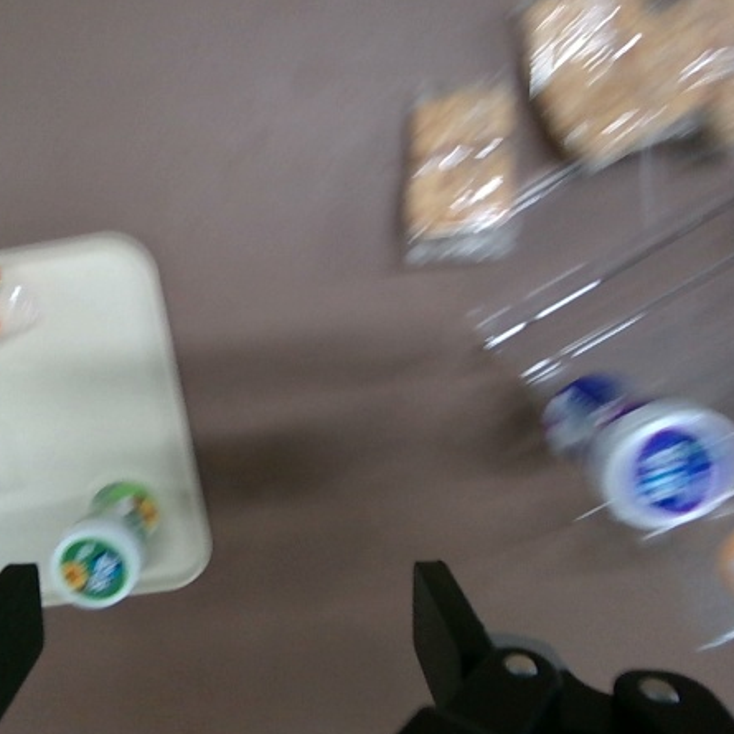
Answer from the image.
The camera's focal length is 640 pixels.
To bring the tool in line with the tray located at column 73, row 399, nudge it left.
The tray located at column 73, row 399 is at a depth of 45.9 cm.
